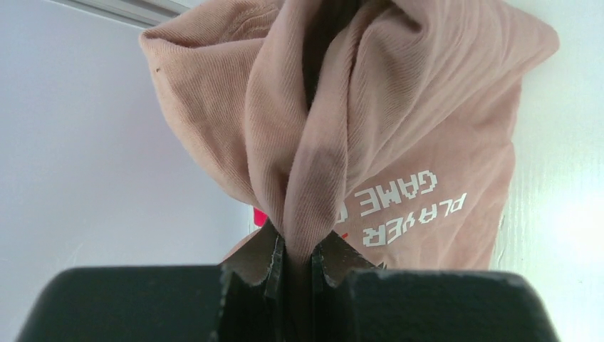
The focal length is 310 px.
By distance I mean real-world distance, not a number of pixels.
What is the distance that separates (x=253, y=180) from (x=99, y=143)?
435mm

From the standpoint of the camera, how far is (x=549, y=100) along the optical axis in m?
0.247

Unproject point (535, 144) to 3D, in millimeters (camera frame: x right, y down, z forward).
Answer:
(192, -25, 254)

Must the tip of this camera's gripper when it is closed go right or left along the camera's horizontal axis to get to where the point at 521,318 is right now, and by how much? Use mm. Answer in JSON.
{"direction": "right", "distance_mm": 24}

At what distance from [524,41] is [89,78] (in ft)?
1.678

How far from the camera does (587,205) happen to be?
236 mm

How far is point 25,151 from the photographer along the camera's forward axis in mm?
398

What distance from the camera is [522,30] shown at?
198mm

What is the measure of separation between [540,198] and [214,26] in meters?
0.277

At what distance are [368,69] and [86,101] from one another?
47.6cm

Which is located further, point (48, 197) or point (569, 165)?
point (48, 197)

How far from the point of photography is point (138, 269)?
0.113 feet

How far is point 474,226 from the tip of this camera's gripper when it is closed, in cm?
18.6

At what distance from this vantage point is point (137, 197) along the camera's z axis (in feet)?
1.552

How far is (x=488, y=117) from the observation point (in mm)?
239

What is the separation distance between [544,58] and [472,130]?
0.249ft

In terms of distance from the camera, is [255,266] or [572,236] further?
[572,236]

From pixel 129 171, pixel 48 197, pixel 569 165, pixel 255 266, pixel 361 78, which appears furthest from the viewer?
pixel 129 171

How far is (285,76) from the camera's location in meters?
0.102

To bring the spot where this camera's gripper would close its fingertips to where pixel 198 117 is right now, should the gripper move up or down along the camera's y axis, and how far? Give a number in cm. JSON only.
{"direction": "up", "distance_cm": 4.0}

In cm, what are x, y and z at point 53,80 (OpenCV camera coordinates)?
(-33.6, -12.8, 41.9)

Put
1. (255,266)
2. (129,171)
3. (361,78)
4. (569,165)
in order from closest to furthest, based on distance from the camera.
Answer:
1. (255,266)
2. (361,78)
3. (569,165)
4. (129,171)

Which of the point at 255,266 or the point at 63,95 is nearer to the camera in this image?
the point at 255,266

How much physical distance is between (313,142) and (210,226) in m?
0.494

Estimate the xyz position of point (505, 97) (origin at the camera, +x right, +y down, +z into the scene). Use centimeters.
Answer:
(15.8, -6.1, 24.1)

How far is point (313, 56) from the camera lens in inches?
4.28

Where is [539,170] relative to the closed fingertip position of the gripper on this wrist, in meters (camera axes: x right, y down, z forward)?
(0.196, -0.022, 0.105)
